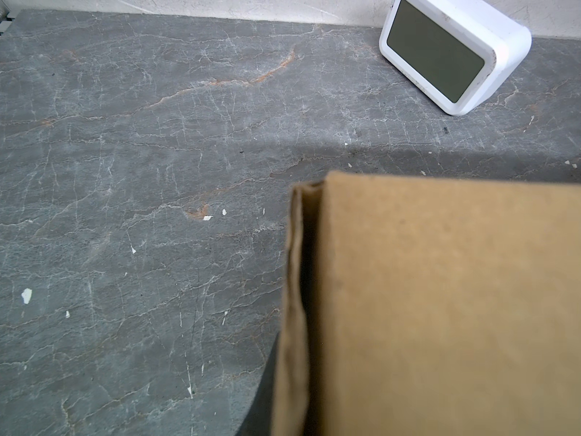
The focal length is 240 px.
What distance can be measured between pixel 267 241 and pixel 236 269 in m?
0.031

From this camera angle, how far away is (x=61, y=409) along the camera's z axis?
15.9cm

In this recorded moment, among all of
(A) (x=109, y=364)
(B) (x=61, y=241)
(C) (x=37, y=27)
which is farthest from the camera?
(C) (x=37, y=27)

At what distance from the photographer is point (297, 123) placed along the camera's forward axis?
0.825 ft

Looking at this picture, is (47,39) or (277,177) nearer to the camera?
(277,177)

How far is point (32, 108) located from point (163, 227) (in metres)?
0.194

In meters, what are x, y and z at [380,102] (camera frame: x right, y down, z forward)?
(0.102, -0.122, 0.267)

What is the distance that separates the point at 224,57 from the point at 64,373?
30.4 cm

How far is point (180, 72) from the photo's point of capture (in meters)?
0.275

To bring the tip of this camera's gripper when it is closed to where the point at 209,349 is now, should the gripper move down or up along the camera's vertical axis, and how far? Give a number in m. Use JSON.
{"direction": "down", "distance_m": 0.037}

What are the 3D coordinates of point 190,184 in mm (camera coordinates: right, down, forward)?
(-89, -28, 220)

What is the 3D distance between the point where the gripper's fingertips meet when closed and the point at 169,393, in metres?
0.118

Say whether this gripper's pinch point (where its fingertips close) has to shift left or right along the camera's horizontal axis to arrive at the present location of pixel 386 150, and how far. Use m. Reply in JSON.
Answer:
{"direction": "right", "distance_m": 0.095}

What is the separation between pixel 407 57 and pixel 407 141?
0.099m

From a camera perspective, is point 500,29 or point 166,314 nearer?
point 166,314

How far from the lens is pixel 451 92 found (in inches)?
9.58

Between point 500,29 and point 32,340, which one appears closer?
point 32,340

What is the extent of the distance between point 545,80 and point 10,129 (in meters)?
0.604

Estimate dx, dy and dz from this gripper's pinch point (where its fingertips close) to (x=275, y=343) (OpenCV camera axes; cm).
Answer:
(-1.3, 3.2, 7.3)

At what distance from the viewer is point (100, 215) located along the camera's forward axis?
0.679 feet

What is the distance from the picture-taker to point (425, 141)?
24.8 cm

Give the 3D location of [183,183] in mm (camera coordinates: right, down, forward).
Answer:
(-95, -29, 221)

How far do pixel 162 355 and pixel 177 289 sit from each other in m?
0.040

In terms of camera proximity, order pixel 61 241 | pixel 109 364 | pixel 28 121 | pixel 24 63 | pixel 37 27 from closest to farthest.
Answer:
pixel 109 364 → pixel 61 241 → pixel 28 121 → pixel 24 63 → pixel 37 27

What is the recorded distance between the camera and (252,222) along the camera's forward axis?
20.9 centimetres

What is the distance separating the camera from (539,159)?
0.245 meters

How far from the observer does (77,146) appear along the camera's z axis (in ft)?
0.763
